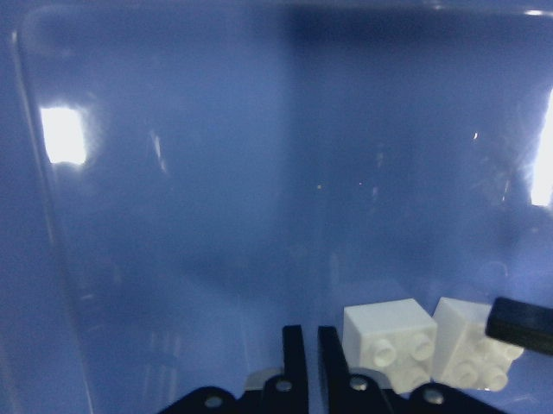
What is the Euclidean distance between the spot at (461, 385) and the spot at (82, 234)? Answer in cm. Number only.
15.9

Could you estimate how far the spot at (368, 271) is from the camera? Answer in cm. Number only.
16.6

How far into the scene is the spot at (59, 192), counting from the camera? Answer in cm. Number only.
13.1

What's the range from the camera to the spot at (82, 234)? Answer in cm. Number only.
13.7

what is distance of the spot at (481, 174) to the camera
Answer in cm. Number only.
16.2

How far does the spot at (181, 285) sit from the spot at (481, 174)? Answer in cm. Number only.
12.7

